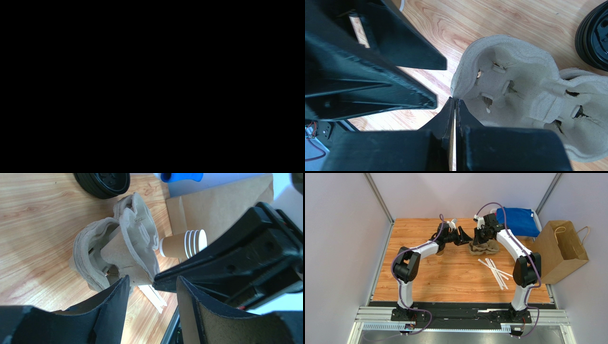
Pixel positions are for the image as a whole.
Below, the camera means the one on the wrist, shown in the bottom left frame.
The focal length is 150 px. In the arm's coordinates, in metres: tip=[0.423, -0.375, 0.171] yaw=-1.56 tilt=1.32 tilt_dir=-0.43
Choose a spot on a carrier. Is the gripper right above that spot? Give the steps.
Carrier: at (120, 244)
Spot straight below the gripper: (104, 281)
Error right in the picture ≈ -0.018 m, ignoring height (the point only appears right of the landing spot because of the viewpoint)
Error up in the picture ≈ 0.035 m
Picture right, in the arm's axes = (cos(yaw), sin(yaw)) = (cos(-1.56), sin(-1.56)) = (0.011, -1.000)
Picture up, in the arm's axes = (-sin(yaw), cos(yaw)) = (1.000, 0.011)
Move = error right × picture right + error up × picture up = -0.018 × (0.011, -1.000) + 0.035 × (1.000, 0.011) = (0.035, 0.018) m
New position = tip + move = (0.423, -0.375) + (0.035, 0.018) = (0.458, -0.357) m
Distance to move = √(0.035² + 0.018²) = 0.039 m
Lined up (within 0.02 m)? 0.039 ≥ 0.02, so no
